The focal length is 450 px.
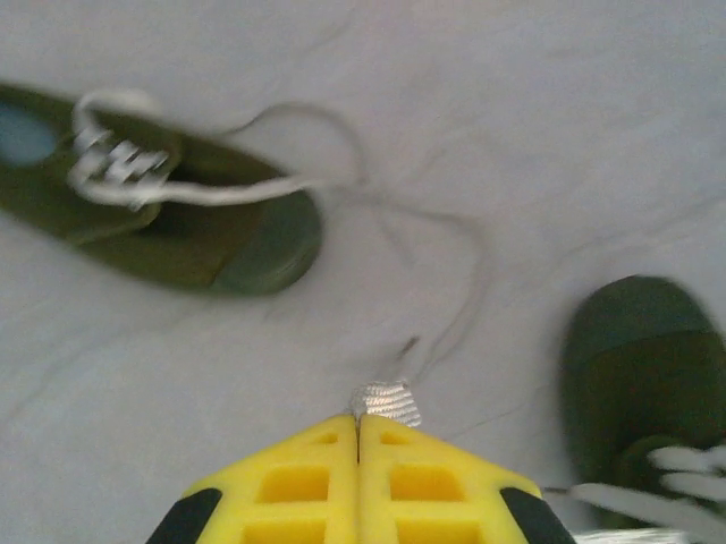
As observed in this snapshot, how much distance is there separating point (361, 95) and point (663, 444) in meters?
0.289

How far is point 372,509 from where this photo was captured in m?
0.059

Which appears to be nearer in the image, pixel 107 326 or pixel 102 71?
pixel 107 326

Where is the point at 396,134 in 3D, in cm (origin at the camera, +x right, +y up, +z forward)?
(2.9, 10.2, 32.5)

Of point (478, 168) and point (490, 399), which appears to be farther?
point (478, 168)

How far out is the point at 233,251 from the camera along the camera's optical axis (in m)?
0.258

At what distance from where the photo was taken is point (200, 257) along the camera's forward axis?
0.257 metres

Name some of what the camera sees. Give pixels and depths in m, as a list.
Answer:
- grey table (545, 101): 0.334 m

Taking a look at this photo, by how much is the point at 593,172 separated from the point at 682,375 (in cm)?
15.1

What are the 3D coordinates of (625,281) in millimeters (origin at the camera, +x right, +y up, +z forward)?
(159, -5, 261)

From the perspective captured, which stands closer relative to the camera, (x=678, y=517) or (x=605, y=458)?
(x=678, y=517)

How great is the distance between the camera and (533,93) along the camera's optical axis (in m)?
0.336

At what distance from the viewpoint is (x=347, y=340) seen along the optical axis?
11.21 inches

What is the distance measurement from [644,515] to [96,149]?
34.4 cm

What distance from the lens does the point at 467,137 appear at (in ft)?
1.066

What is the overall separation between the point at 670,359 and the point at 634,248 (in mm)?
90

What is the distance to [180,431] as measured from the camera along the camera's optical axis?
0.269m

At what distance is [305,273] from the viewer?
0.296 metres
